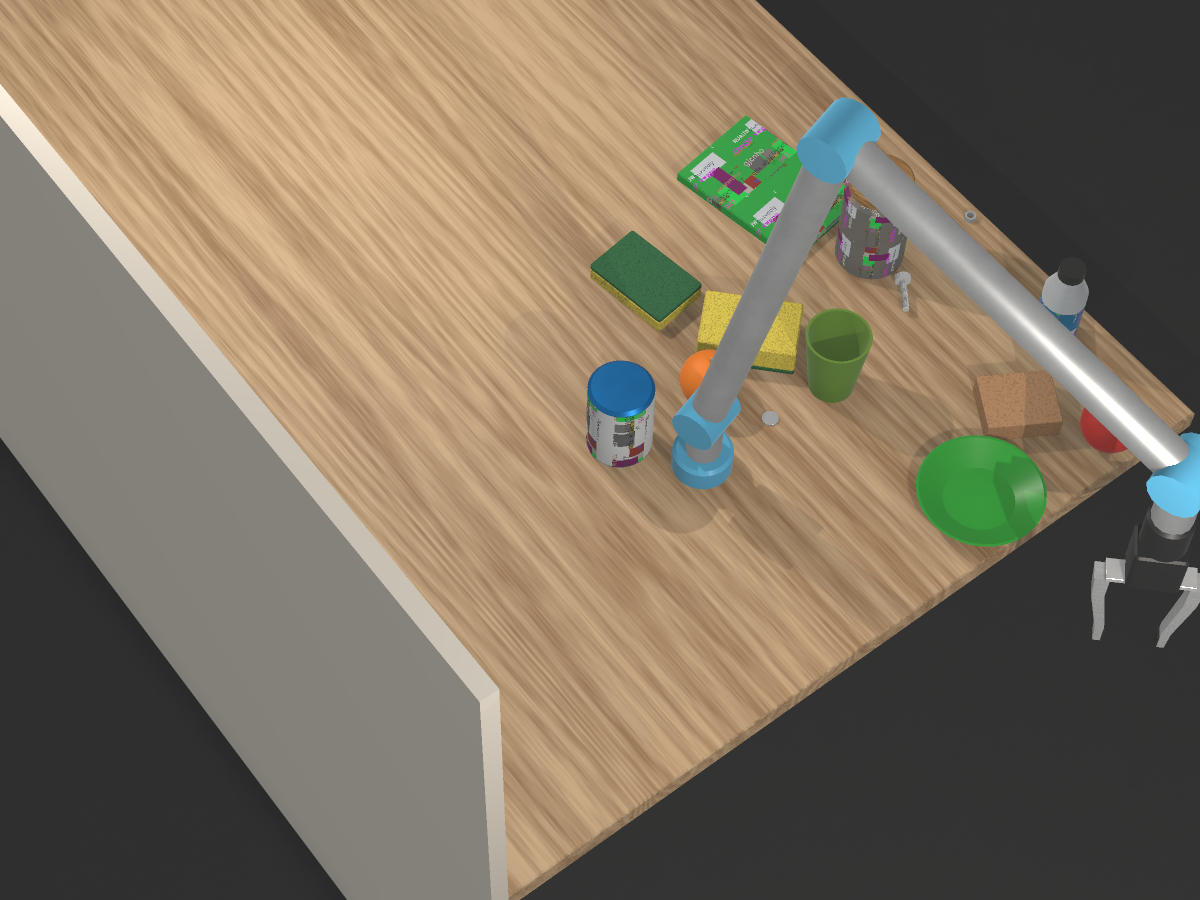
A straight line from the bolt @ (903, 283) to the plate @ (981, 490) would be 0.29 meters long.
The image puts the bolt @ (903, 283) at a depth of 2.82 meters.
The depth at the book @ (750, 178) is 2.90 meters.
The distance from the camera to the spot at (1079, 444) is 2.72 meters.
